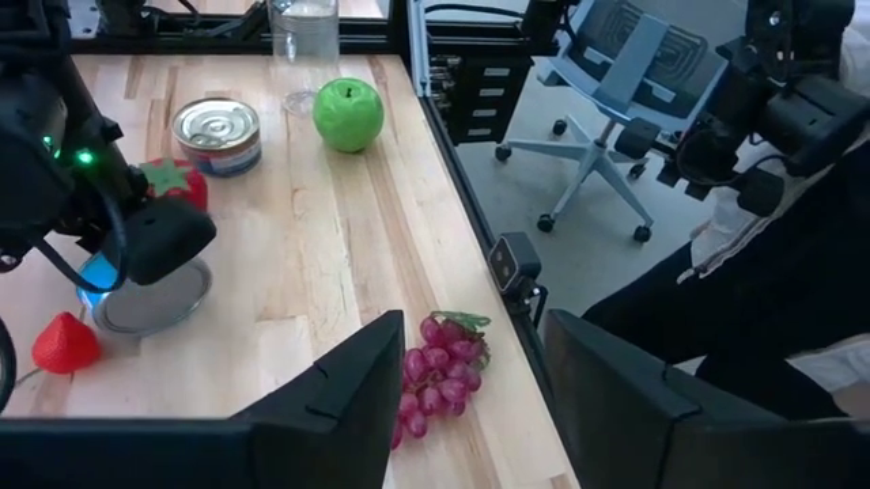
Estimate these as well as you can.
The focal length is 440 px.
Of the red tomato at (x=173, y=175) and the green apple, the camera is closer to the red tomato.
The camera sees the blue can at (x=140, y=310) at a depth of three hundred sixty-one millimetres.
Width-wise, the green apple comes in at seventy-nine millimetres.
